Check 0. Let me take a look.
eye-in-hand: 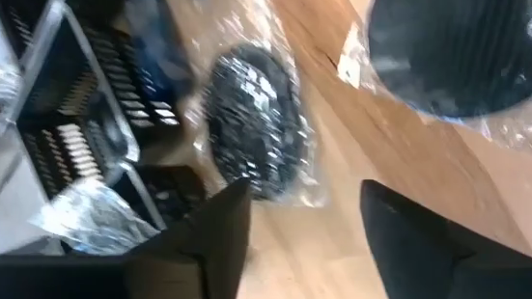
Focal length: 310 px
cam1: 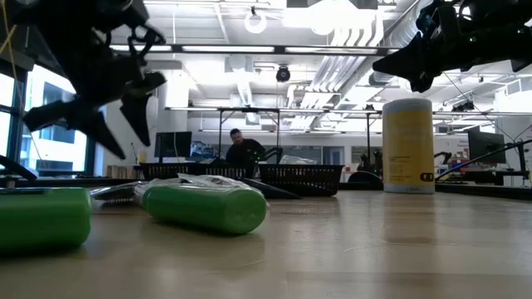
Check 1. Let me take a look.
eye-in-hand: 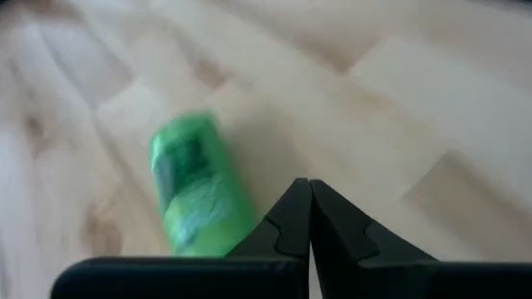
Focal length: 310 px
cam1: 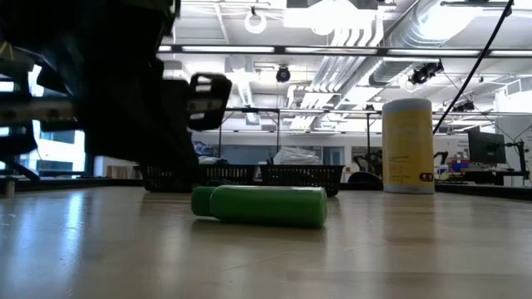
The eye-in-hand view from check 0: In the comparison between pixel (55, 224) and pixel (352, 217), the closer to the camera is pixel (352, 217).
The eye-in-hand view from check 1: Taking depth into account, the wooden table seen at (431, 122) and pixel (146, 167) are 6.1 in apart.
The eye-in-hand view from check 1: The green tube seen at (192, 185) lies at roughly 5.3 in from the camera.
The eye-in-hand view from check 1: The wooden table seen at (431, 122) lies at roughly 5.8 in from the camera.
